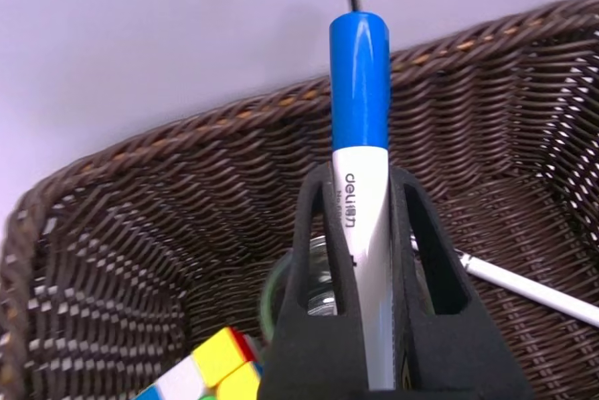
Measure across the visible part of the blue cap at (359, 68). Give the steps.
True span ≈ 3.6 cm
Opposite edges: (358, 12), (361, 145)
Span in pixels = √((361 − 358)² + (145 − 12)²) = 133 px
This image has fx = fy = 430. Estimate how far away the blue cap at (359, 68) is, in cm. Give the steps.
Distance = focal length × true span ÷ span in pixels = 430 × 3.6 ÷ 133 = 11.6 cm
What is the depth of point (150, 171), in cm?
20.6
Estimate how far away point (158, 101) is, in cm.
19.5
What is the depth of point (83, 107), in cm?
19.0
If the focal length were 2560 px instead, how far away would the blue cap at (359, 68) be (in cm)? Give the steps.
Distance = focal length × true span ÷ span in pixels = 2560 × 3.6 ÷ 133 = 69.3 cm
